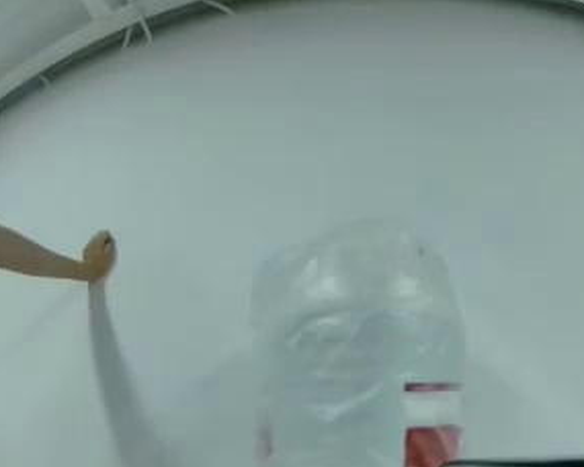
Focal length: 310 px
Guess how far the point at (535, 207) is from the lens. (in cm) About 63.3 cm.
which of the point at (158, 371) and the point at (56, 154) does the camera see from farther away The point at (56, 154).
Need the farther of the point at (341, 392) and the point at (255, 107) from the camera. The point at (255, 107).
